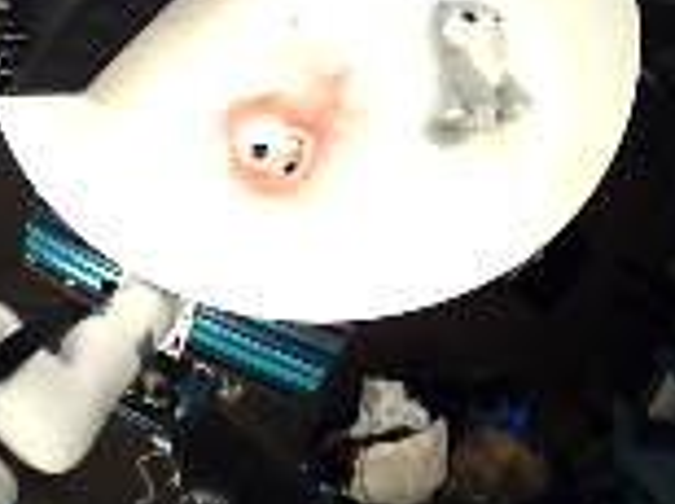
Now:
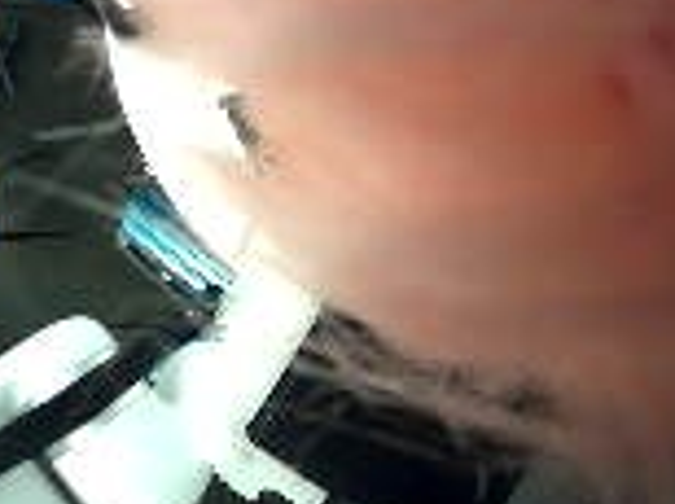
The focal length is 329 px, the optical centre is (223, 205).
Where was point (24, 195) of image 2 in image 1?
out of view
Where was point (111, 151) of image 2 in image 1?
[7, 185]
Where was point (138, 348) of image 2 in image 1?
[36, 325]
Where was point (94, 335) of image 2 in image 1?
[6, 312]
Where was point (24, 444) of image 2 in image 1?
out of view
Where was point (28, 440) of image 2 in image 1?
out of view
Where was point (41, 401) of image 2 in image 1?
out of view
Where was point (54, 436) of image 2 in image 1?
out of view
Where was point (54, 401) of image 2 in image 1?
out of view
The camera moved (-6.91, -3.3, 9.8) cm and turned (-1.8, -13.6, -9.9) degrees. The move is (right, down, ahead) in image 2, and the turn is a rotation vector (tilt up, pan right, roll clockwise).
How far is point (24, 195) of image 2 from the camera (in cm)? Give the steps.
Match in image 1: out of view, so can't triangulate
Depth by eye ~ 210.5 cm
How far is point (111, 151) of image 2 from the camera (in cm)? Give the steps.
Match in image 1: (7, 185)
Lens distortion: too large to triangulate
Depth by eye ~ 161.0 cm
